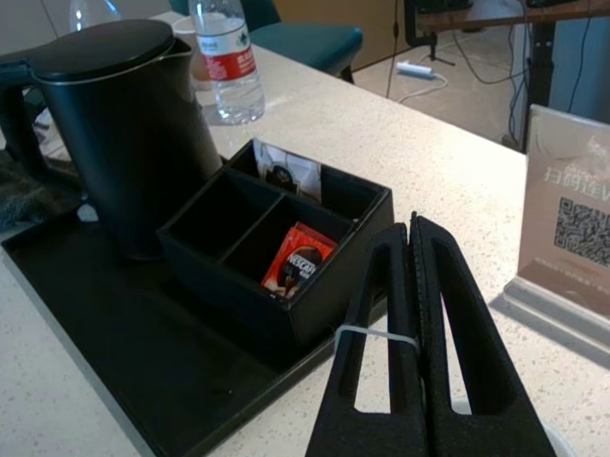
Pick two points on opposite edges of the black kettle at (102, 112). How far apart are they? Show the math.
True span ≈ 21.3 cm
Endpoints: (77, 32), (149, 259)
Span in pixels = √((149 − 77)² + (259 − 32)²) = 238 px
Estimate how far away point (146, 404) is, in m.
0.413
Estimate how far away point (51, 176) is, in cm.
56.0
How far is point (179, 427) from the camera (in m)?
0.393
